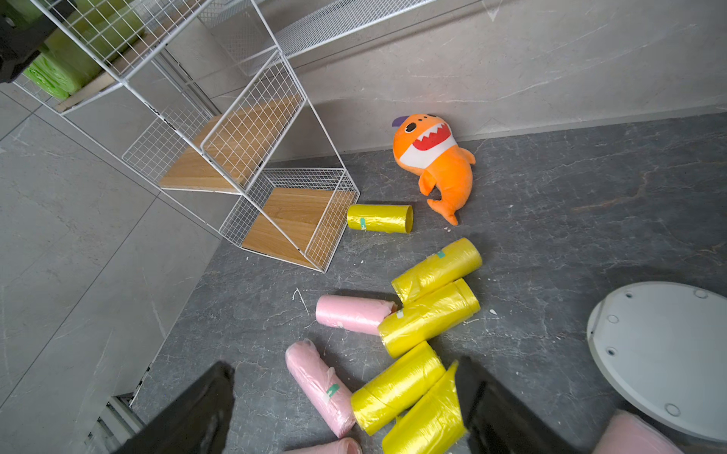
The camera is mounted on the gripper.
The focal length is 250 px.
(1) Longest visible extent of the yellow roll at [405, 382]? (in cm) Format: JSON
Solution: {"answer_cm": 13.1}
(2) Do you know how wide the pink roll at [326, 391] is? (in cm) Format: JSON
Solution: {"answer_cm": 5.1}
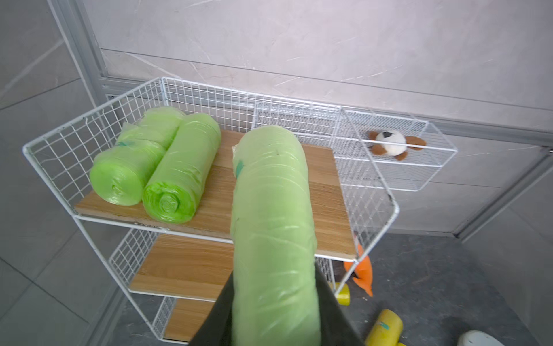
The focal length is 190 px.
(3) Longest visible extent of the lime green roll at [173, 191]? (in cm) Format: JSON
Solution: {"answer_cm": 13.8}
